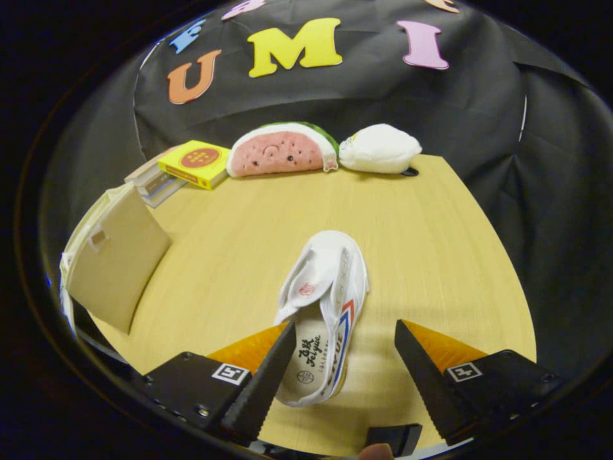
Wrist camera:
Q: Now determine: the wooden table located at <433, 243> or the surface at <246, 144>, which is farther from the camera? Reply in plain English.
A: It would be the surface at <246, 144>.
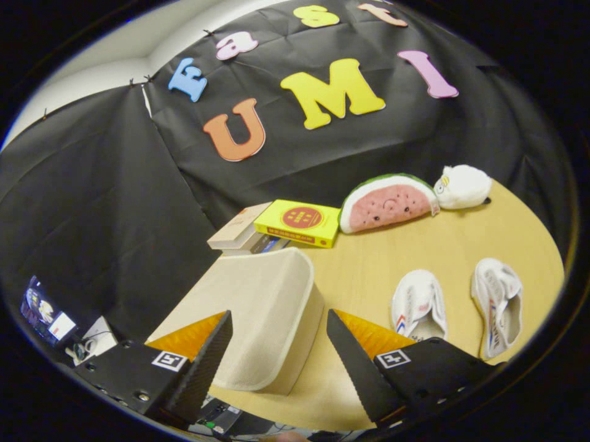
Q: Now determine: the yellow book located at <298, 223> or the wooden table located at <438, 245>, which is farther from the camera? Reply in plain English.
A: It would be the yellow book.
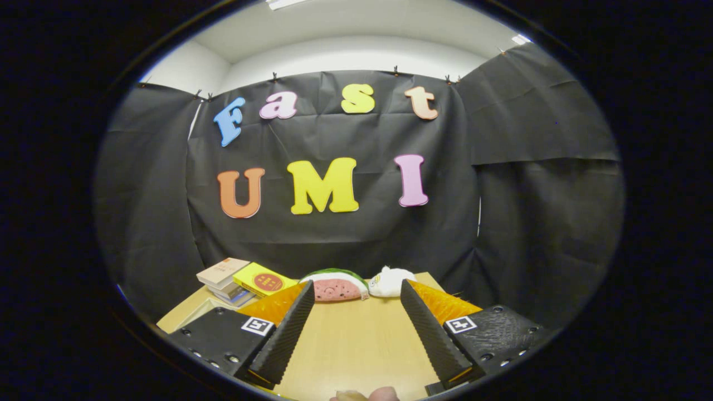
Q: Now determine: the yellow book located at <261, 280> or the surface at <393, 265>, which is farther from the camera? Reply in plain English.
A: It would be the surface at <393, 265>.
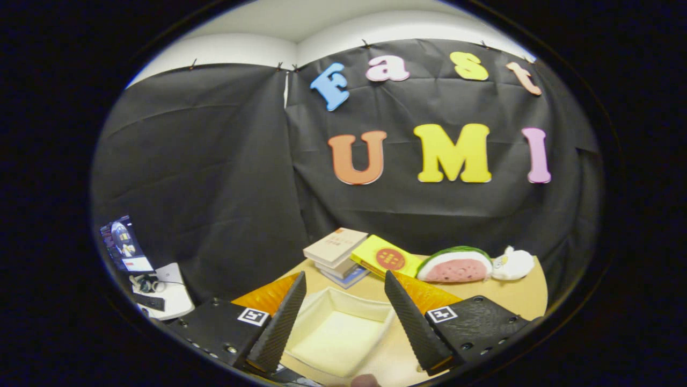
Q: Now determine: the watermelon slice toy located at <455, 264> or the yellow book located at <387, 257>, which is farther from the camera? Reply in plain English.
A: It would be the yellow book.
